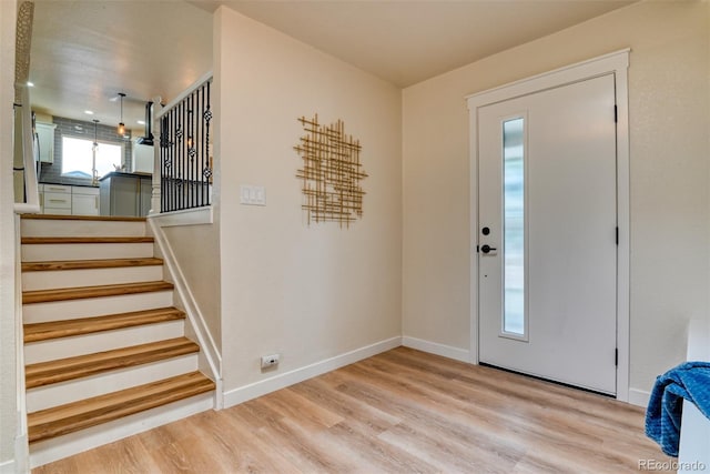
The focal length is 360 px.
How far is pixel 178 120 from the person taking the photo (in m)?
3.07

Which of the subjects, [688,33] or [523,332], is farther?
[523,332]

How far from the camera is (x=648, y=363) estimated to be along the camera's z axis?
2.17 m

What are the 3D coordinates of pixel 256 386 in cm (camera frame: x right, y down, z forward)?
(-65, 99, 235)

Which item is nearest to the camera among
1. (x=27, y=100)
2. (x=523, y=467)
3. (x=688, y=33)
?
(x=523, y=467)

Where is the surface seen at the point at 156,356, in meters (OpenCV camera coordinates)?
(-1.20, 0.72, 2.15)

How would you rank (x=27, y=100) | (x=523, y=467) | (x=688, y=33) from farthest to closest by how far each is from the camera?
1. (x=27, y=100)
2. (x=688, y=33)
3. (x=523, y=467)

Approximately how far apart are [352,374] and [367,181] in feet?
5.31

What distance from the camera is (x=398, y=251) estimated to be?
3477mm

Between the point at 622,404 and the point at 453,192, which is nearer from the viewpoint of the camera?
the point at 622,404

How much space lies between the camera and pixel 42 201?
5531 mm

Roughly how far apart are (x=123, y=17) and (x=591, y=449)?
418 cm

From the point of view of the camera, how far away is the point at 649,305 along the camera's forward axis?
7.09 feet

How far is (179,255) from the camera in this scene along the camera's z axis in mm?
2754

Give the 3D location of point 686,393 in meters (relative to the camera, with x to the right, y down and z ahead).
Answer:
(0.88, 0.41, 0.94)

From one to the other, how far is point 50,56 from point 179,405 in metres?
3.74

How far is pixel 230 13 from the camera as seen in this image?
2.24 meters

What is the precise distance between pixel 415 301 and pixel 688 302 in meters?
1.92

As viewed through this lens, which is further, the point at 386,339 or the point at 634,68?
the point at 386,339

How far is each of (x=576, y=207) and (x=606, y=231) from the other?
0.24 m

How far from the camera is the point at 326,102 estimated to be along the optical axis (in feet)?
9.27

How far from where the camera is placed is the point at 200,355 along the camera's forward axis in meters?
2.31

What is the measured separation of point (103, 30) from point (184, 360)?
2832 millimetres
